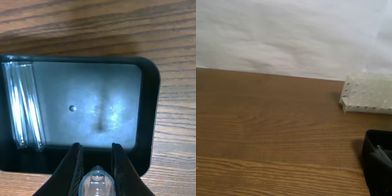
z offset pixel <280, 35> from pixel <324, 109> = 3 inches
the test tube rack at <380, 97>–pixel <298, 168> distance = 12 inches
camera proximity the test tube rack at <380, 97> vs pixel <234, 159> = pixel <234, 159>
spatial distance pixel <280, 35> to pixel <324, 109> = 11 inches
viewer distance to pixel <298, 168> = 12 inches
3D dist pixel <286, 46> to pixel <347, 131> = 13 inches
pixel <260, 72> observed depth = 25 inches
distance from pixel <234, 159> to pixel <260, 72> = 15 inches
